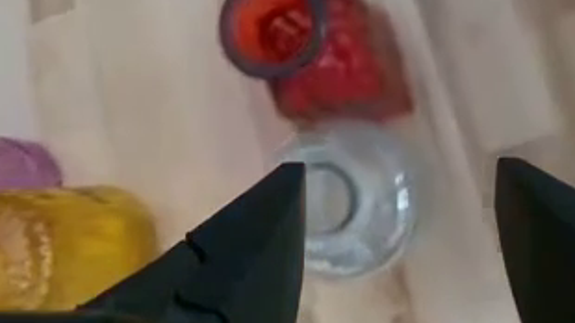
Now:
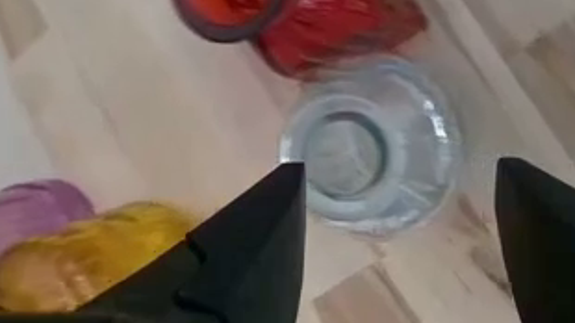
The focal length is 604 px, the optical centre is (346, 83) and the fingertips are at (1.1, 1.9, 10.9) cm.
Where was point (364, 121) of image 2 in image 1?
[344, 176]
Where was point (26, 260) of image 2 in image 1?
[0, 210]
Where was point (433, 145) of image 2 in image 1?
[393, 213]
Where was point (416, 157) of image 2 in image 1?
[377, 219]
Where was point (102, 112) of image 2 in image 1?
[100, 96]
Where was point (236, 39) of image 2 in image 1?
[257, 76]
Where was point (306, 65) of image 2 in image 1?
[305, 114]
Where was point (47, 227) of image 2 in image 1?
[20, 184]
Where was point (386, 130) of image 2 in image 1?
[361, 189]
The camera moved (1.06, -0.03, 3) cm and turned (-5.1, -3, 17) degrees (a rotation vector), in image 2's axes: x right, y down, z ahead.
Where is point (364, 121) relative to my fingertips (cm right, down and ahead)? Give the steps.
In image 1: (344, 176)
Lens distortion: small
With the camera's turn undone = (344, 176) rotated by (5.1, 3, -17) degrees = (394, 114)
Parallax in x = 394 - 364 = 30 px
Pixels from centre = 394 - 346 = 48 px
Depth = (focal length · move right - pixels from centre · move ahead) / parallax = (604 · 1.06 - 48 · 3) / 30 = (640.24 - 144) / 30 = 496.24 / 30 = 16.5 cm
Right of the camera = (x - centre x) · depth / focal length = (364 - 346) · 16.5 / 604 = 0.5 cm
Down from the camera = (y - centre y) · depth / focal length = (121 - 83) · 16.5 / 604 = 1.0 cm
Offset = (right, down, depth) - fingertips = (0.5, 1.0, 16.5) - (1.1, 1.9, 10.9) = (-0.6, -0.9, 5.6) cm
Would closing now pinch that exact spot? no
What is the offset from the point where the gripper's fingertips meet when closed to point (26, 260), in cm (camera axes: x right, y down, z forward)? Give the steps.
In image 1: (0, 210)
Lens distortion: small
With the camera's turn undone = (0, 210) rotated by (5.1, 3, -17) degrees = (89, 239)
Parallax in x = 89 - 26 = 63 px
Pixels from centre = 89 - 346 = -257 px
Depth = (focal length · move right - pixels from centre · move ahead) / parallax = (604 · 1.06 - (-257) · 3) / 63 = (640.24 - (-771)) / 63 = 1411.24 / 63 = 22.4 cm
Right of the camera = (x - centre x) · depth / focal length = (26 - 346) · 22.4 / 604 = -11.9 cm
Down from the camera = (y - centre y) · depth / focal length = (260 - 83) · 22.4 / 604 = 6.6 cm
Offset = (right, down, depth) - fingertips = (-11.9, 6.6, 22.4) - (1.1, 1.9, 10.9) = (-13.0, 4.7, 11.5) cm
Would closing now pinch that exact spot? no
